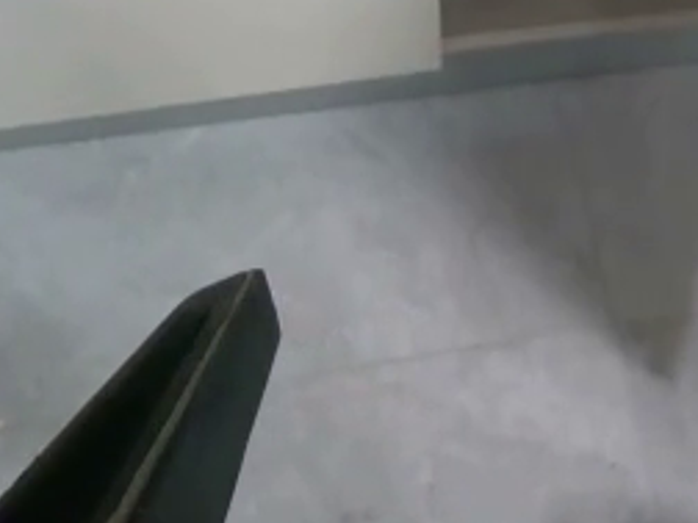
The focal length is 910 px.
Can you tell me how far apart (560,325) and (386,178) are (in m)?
0.202

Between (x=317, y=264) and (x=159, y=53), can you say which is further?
(x=317, y=264)

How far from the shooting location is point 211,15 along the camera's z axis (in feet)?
2.126

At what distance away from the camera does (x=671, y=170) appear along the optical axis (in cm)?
79.4

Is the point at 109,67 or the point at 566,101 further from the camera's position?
the point at 566,101

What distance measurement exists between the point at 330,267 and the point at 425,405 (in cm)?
14.6

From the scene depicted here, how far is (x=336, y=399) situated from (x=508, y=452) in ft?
0.497

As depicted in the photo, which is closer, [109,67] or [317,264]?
[109,67]

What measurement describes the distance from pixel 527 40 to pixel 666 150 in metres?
0.188

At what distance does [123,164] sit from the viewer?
83.6 cm

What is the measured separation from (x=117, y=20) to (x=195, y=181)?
8.03 inches

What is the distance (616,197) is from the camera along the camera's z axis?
0.791 meters

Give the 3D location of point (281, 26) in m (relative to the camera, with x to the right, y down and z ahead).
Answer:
(-0.043, -0.163, 0.662)

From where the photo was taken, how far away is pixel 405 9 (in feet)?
2.151

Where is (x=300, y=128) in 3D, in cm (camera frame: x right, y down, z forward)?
(-3.8, -11.6, 83.2)

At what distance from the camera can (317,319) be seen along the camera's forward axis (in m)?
0.791

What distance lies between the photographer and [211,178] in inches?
32.55

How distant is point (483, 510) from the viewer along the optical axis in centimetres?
72.7

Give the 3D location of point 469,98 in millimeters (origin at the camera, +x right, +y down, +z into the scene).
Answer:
(111, -148, 825)

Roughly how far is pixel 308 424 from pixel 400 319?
117 mm

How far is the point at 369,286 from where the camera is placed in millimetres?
794
